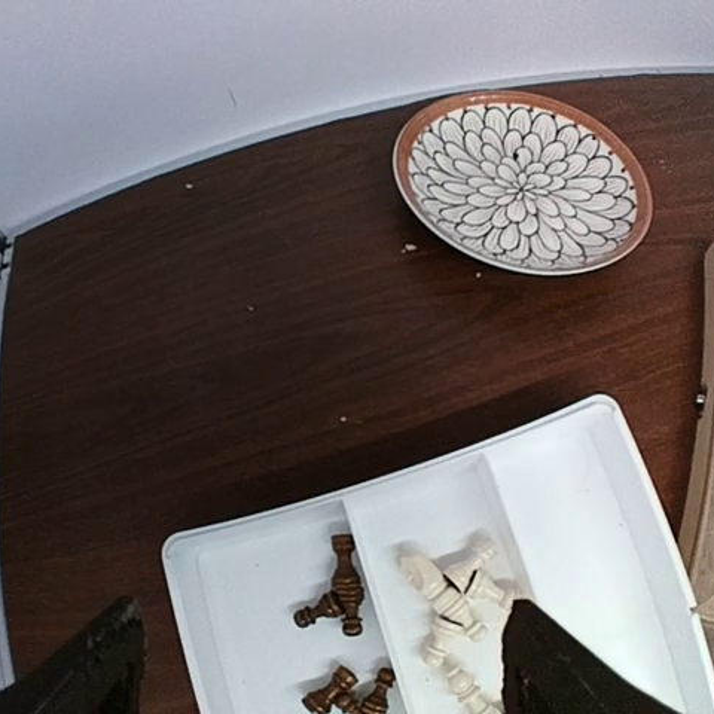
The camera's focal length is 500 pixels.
quick check: the white tray near [560, 490] left or right of the tool tip
Reply in plain English. Right for the white tray near [560, 490].
Is the gripper going to be short of the white tray near [560, 490] even after moving 20 cm in the direction it points? No
